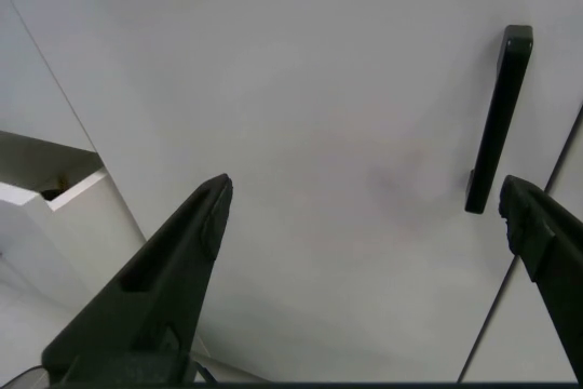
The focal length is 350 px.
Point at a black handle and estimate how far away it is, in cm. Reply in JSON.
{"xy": [516, 42], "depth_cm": 15.3}
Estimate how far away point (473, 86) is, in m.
0.183
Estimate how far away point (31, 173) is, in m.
0.425
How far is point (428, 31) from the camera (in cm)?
17.5
